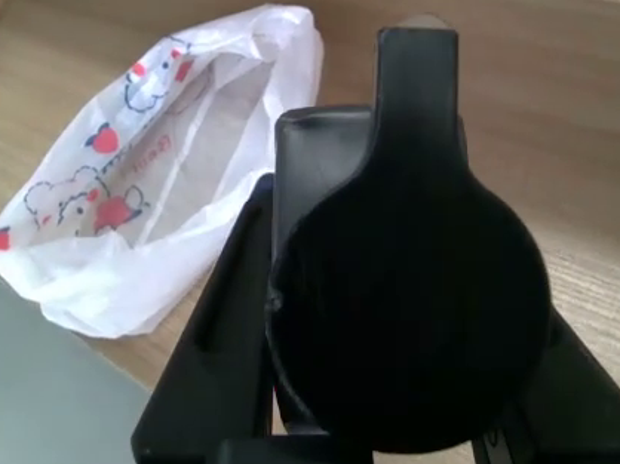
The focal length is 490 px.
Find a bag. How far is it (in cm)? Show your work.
Location: (107, 236)
Endpoints: (46, 317), (283, 6)
Apparent span = sqrt((283 - 46)**2 + (317 - 6)**2) = 391 px
Physical span ~ 33.8 cm
Distance = focal length * physical span / apparent span = 490 * 33.8 / 391 = 42.4 cm
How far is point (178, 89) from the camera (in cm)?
49.4
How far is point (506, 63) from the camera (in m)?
0.420
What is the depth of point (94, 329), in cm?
41.9
